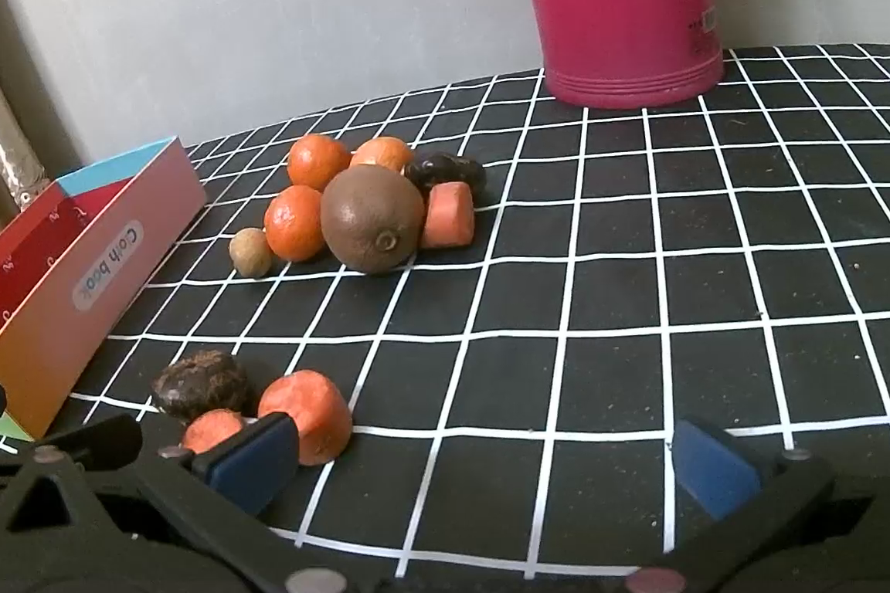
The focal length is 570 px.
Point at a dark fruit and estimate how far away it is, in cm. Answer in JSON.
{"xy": [445, 171], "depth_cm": 28.1}
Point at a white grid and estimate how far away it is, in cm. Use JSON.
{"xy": [733, 262], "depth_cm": 22.9}
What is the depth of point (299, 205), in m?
0.289
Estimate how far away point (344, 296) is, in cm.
27.2
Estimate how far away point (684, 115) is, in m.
0.337
